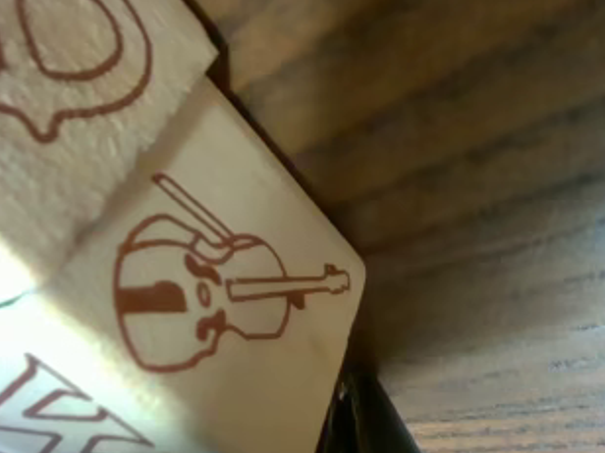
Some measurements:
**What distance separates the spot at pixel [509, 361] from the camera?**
0.084m.

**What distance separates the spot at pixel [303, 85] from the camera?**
0.063m.

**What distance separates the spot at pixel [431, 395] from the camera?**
0.095m.

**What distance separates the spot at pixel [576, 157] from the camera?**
0.059m.

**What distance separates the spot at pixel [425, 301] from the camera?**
0.081m.

